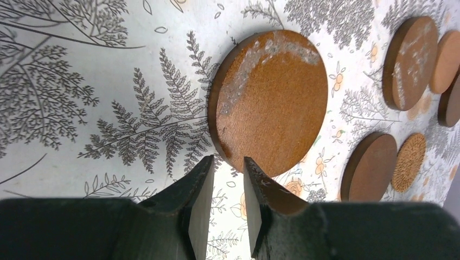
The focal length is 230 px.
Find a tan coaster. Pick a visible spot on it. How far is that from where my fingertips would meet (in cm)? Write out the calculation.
Where the fingertips would meet: pixel (227, 162), depth ≈ 14.9 cm
Tan coaster: pixel (411, 154), depth ≈ 35.3 cm
Ahead = object depth - fingertip depth = 35.3 - 14.9 = 20.4 cm
Right of the fingertips ≈ 27.8 cm
Down from the fingertips ≈ 1.4 cm
Distance = √(ahead² + right² + down²) = √(20.4² + 27.8² + 1.4²) = 34.5 cm
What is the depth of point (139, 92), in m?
0.127
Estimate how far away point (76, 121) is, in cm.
11.4
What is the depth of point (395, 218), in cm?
3.3
